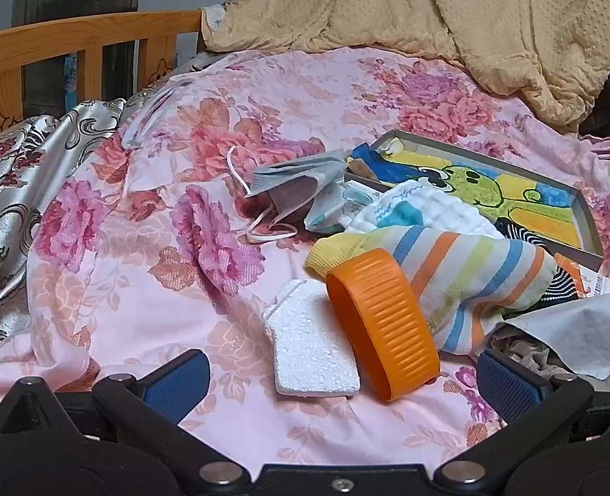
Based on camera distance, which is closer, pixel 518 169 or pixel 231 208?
pixel 231 208

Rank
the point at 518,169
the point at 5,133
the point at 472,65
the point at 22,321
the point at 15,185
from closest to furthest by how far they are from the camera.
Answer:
the point at 22,321, the point at 15,185, the point at 5,133, the point at 518,169, the point at 472,65

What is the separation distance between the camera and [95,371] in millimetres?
244

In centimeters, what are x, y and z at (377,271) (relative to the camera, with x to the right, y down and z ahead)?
(4.5, 1.5, 25.8)

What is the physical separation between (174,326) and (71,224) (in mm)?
136

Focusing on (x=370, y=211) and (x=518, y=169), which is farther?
(x=518, y=169)

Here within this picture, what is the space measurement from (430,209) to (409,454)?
7.75 inches

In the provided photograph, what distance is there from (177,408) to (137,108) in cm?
53.9

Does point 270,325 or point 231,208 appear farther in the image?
point 231,208

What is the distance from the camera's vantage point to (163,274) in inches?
12.73

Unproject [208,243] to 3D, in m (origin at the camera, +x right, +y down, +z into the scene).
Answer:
(-0.081, -0.004, 0.343)

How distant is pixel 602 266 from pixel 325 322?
0.417m

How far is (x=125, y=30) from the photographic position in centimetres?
63.0

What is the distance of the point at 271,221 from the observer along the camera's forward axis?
41.0 cm

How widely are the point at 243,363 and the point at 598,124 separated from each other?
1083mm

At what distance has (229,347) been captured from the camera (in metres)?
0.293

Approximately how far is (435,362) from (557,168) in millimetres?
655

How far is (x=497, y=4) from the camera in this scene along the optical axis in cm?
97.9

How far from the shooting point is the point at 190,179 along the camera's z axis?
420 millimetres

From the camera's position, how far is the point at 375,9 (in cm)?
98.7

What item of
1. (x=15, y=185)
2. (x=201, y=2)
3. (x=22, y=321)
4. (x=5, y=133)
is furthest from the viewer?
(x=201, y=2)

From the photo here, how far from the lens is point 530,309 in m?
0.304

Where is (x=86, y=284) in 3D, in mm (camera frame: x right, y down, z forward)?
(-176, 28, 297)
